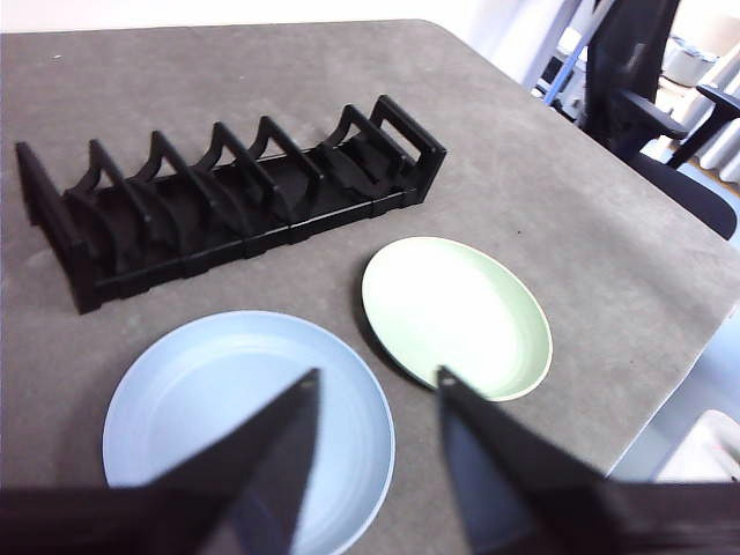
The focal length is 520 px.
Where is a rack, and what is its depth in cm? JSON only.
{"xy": [232, 191], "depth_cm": 53.2}
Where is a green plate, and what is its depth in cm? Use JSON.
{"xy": [457, 313], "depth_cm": 54.2}
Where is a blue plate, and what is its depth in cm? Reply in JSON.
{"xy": [208, 387], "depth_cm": 40.1}
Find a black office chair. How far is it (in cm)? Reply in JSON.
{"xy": [648, 81], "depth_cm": 168.8}
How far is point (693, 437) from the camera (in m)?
0.529
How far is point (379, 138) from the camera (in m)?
0.593
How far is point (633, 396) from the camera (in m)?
0.542
